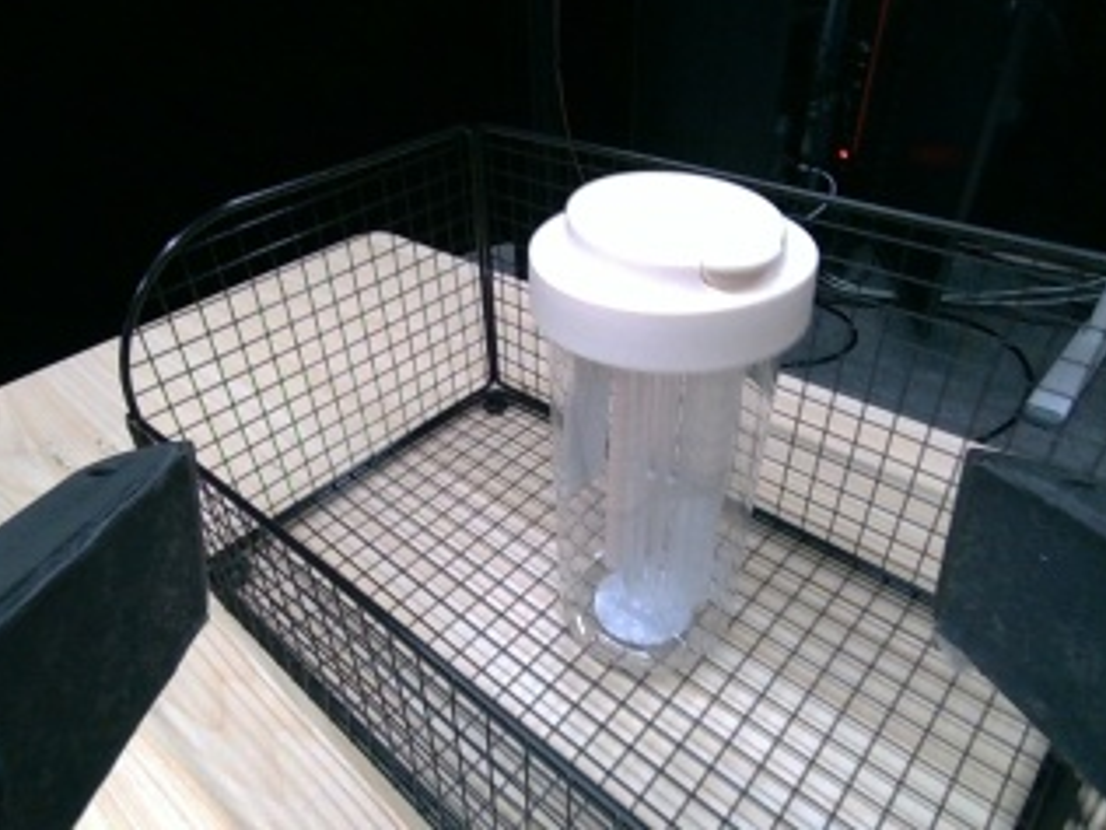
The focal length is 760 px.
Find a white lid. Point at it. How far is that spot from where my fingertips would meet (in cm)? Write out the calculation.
Where the fingertips would meet: at (552, 454), depth ≈ 11.2 cm
White lid: at (670, 260), depth ≈ 19.8 cm
Ahead = object depth - fingertip depth = 19.8 - 11.2 = 8.6 cm
Right of the fingertips ≈ 3.7 cm
Down from the fingertips ≈ -4.5 cm
Total distance = √(ahead² + right² + down²) = √(8.6² + 3.7² + (-4.5)²) = 10.4 cm
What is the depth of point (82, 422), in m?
0.484
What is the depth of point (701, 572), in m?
0.267
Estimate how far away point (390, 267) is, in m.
0.645
